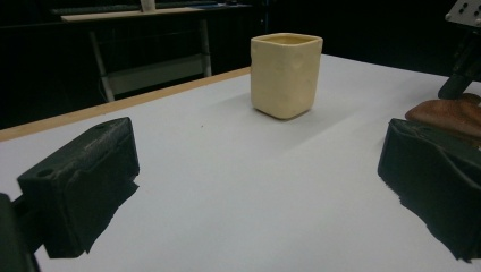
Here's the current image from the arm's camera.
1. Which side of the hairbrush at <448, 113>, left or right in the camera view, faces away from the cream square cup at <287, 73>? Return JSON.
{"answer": "right"}
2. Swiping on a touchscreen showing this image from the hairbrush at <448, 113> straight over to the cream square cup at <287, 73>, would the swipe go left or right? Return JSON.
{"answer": "left"}
